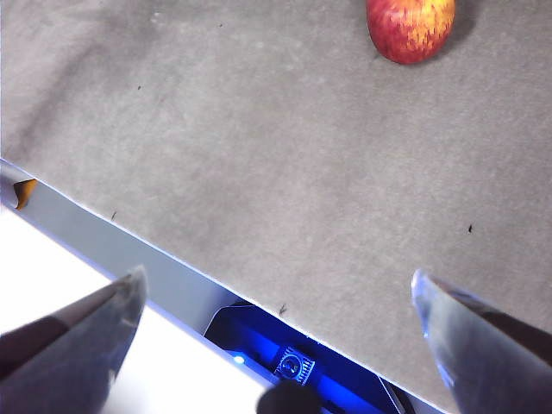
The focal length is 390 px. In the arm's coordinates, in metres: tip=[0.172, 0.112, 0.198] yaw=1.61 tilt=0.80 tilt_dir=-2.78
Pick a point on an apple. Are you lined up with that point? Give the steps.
Apple: pixel (411, 28)
Going straight down, the gripper lands at: (357, 326)
Error right in the picture ≈ 0.065 m
Error up in the picture ≈ 0.219 m
Picture right, in the arm's axes = (cos(yaw), sin(yaw)) = (cos(1.61), sin(1.61)) = (-0.039, 0.999)
Picture up, in the arm's axes = (-sin(yaw), cos(yaw)) = (-0.999, -0.039)
Move = error right × picture right + error up × picture up = 0.065 × (-0.039, 0.999) + 0.219 × (-0.999, -0.039) = (-0.221, 0.056) m
New position = tip + move = (0.172, 0.112) + (-0.221, 0.056) = (-0.049, 0.168) m
Distance to move = √((-0.221)² + 0.056²) = 0.228 m
Lined up (within 0.02 m)? 0.228 ≥ 0.02, so no
